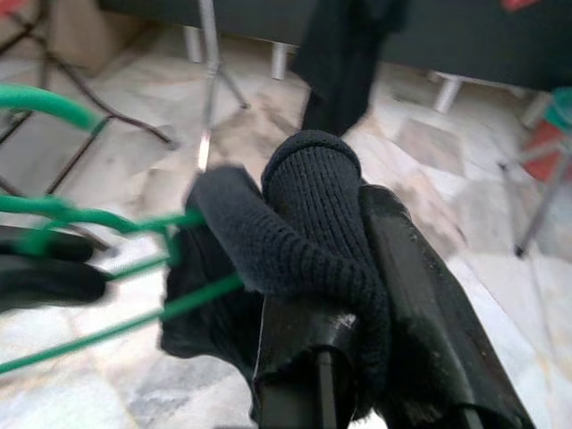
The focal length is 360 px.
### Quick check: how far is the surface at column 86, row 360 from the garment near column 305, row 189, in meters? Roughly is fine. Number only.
1.01

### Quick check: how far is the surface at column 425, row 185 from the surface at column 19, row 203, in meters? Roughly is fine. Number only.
1.29

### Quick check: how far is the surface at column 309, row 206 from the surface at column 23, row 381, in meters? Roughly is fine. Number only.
1.07

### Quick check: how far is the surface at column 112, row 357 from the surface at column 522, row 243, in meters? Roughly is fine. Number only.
1.22

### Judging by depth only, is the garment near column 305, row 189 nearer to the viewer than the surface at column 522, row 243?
yes

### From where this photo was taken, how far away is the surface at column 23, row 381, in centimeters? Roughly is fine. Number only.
84

